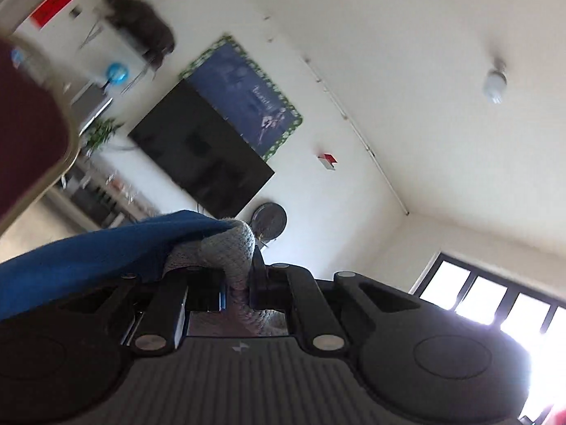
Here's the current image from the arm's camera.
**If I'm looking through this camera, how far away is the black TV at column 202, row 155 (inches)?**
102.7 in

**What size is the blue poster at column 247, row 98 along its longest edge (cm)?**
113.7 cm

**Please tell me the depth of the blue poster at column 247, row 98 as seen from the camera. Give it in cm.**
270.0 cm

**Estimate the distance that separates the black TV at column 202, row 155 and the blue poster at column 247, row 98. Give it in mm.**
671 mm

